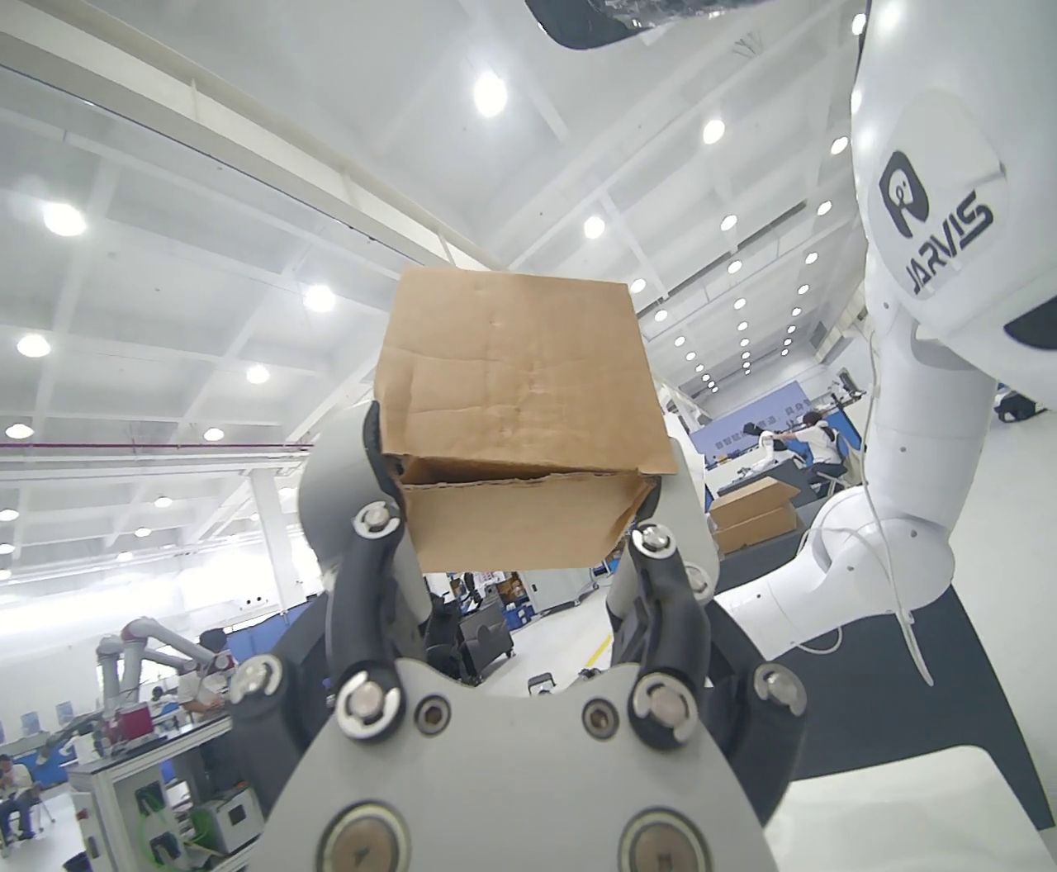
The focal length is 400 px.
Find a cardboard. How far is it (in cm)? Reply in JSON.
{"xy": [526, 440], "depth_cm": 10.4}
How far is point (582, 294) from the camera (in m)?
0.13
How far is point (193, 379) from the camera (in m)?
5.91
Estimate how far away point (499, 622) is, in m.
4.97
